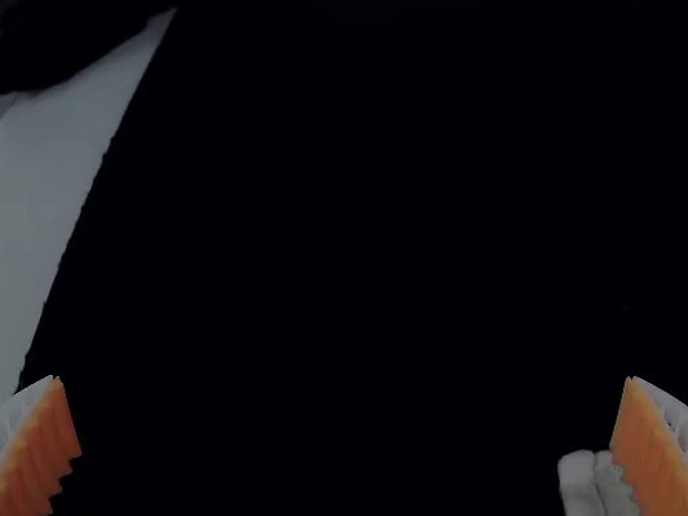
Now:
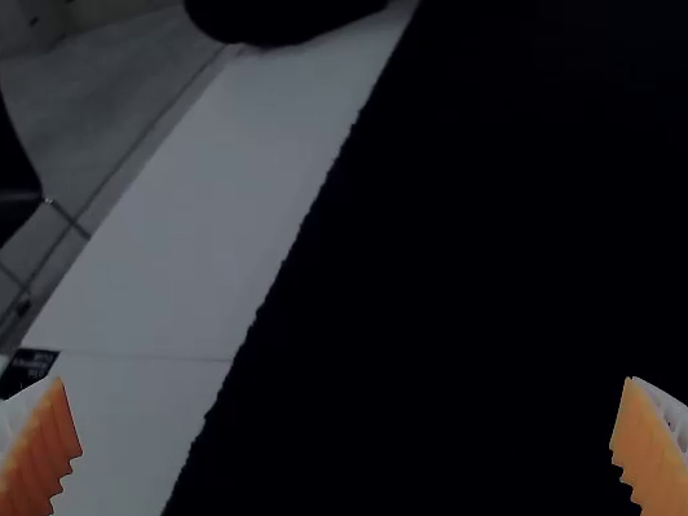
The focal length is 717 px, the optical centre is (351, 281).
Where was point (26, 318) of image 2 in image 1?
out of view
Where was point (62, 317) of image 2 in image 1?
out of view
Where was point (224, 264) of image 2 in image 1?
[3, 313]
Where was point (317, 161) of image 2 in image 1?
[78, 195]
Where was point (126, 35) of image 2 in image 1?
out of view
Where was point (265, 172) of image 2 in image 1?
[35, 216]
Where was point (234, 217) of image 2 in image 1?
[10, 266]
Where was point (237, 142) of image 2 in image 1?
[11, 191]
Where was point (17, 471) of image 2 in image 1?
on the gripper
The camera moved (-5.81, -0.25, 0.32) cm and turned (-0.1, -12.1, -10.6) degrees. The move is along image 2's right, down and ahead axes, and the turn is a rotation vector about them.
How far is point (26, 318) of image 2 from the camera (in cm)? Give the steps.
In image 1: out of view, so can't triangulate
Depth by eye ~ 184.7 cm
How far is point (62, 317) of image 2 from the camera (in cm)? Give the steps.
In image 1: out of view, so can't triangulate
Depth by eye ~ 48.4 cm
